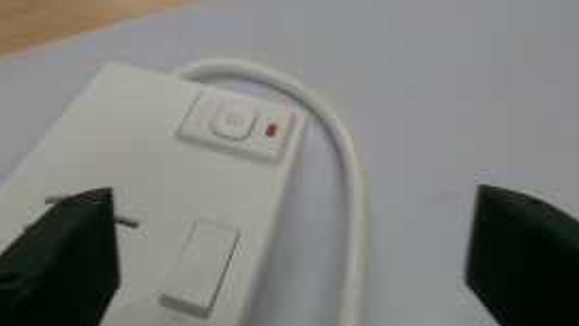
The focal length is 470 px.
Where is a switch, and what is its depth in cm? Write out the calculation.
Position in the image: (196, 275)
Endpoints: (178, 260), (222, 276)
Size in the image = sqrt((222 - 178)**2 + (276 - 260)**2) = 47 px
Actual size ~ 1.3 cm
Depth = focal length * actual size / size in the image = 470 * 1.3 / 47 = 13.0 cm
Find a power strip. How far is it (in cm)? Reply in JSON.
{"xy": [194, 146], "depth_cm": 16.2}
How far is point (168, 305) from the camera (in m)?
0.124
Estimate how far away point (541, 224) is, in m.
0.080
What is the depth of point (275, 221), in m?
0.146
